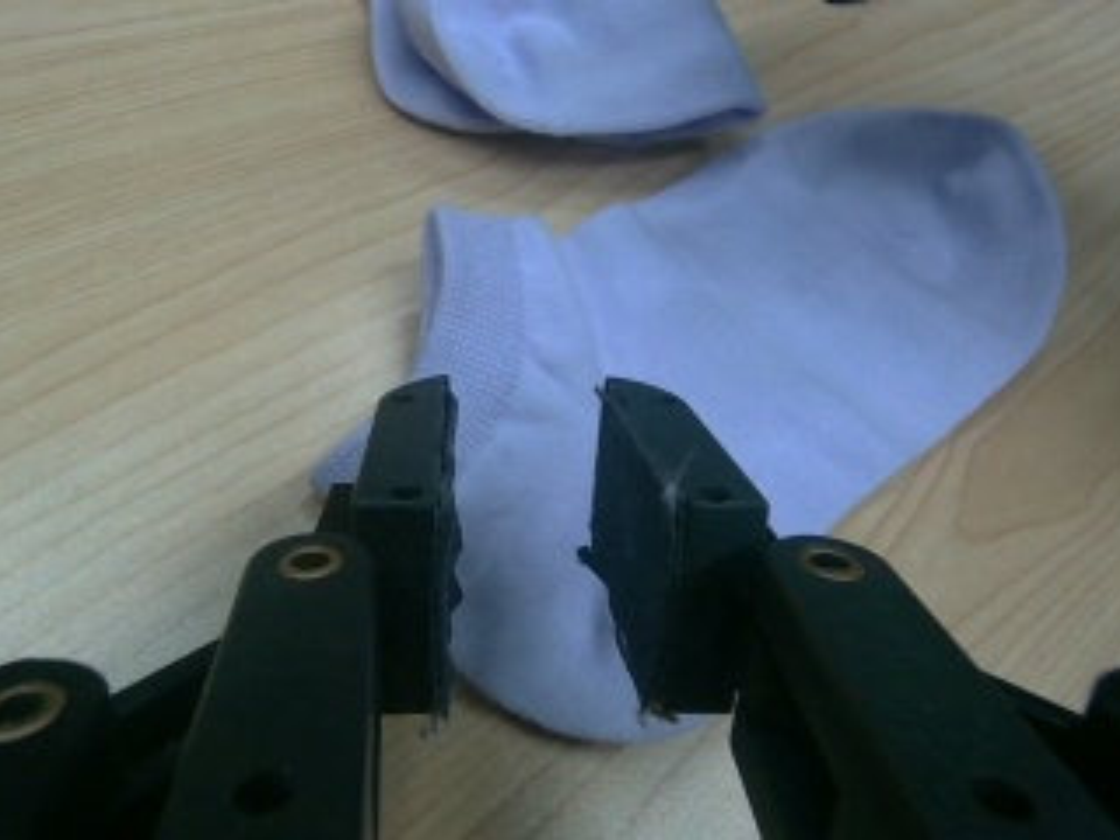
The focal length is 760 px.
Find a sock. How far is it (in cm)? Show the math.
Pixel: (610, 71)
Opposite edges: (376, 71), (747, 71)
Size in the image = 747 - 376 = 371 px
Physical size ≈ 8.9 cm
Depth = focal length × physical size / size in the image = 760 × 8.9 / 371 = 18.2 cm
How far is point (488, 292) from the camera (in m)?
0.139
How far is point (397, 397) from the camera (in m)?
0.095
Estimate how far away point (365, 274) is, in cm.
15.7
